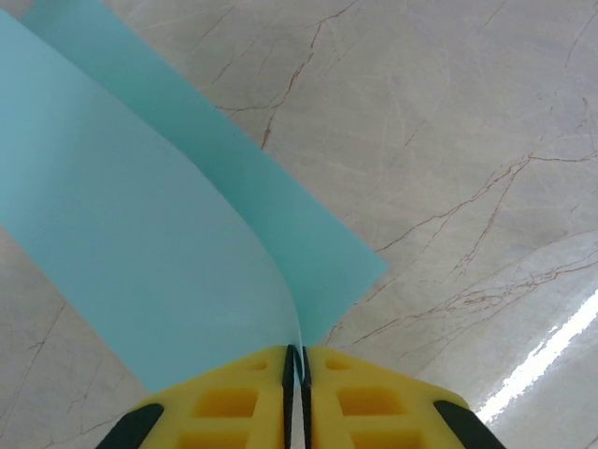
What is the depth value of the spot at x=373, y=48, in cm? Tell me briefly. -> The camera sees the spot at x=373, y=48 at a depth of 13.0 centimetres.
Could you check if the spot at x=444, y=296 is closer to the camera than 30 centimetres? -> yes
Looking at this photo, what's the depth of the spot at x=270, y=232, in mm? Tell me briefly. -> The spot at x=270, y=232 sits 133 millimetres from the camera.
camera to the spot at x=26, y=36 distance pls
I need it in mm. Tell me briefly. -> The spot at x=26, y=36 appears at a camera distance of 161 millimetres.
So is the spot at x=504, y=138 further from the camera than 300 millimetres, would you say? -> no
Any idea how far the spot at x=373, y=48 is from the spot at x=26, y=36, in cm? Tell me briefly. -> The distance separating the spot at x=373, y=48 and the spot at x=26, y=36 is roughly 15.1 centimetres.
